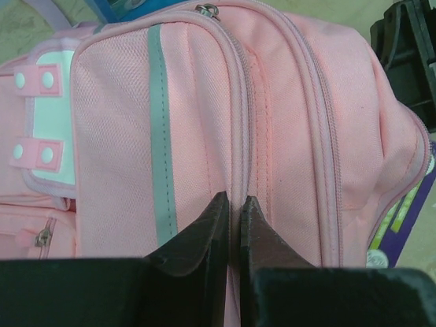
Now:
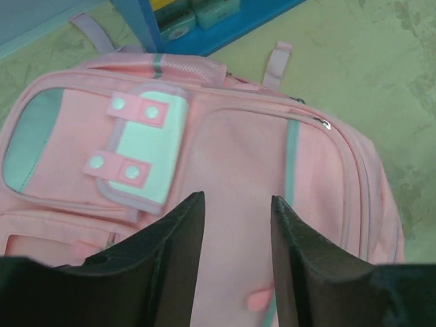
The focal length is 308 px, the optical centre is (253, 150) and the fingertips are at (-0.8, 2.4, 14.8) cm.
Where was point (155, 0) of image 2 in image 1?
out of view
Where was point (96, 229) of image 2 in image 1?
[37, 217]
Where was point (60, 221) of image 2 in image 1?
[8, 214]
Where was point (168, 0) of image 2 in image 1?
out of view
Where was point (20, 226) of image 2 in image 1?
out of view
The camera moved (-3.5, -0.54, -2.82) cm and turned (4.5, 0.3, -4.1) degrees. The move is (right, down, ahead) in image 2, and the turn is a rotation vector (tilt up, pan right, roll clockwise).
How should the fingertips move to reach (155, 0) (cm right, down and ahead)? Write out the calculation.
In image 1: out of view, so can't triangulate
Estimated depth ≈ 31.7 cm
Right of the camera ≈ -10.3 cm
Down from the camera ≈ -15.6 cm
From the fingertips = (right, down, depth) - fingertips = (-10.3, -15.6, 31.7) - (-0.8, 2.4, 14.8) = (-9.5, -18.0, 16.9) cm
Between the fingers? no
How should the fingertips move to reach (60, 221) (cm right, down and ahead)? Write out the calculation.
In image 1: (8, 214)
Lens distortion: small
Corrected for the turn = (8, 214) rotated by (-4.5, -0.3, 4.1) degrees = (-4, 222)
Parallax in x = -4 - 60 = -64 px
Pixels from centre = -4 - 253 = -257 px
Depth = (focal length * move right - pixels from centre * move ahead) / parallax = (308 * (-3.5) - (-257) * (-2.82)) / (-64) = (-1078 - 724.74) / (-64) = -1802.74 / (-64) = 28.2 cm
Right of the camera ≈ -18.0 cm
Down from the camera ≈ 6.6 cm
From the fingertips = (right, down, depth) - fingertips = (-18.0, 6.6, 28.2) - (-0.8, 2.4, 14.8) = (-17.2, 4.2, 13.4) cm
Between the fingers? no
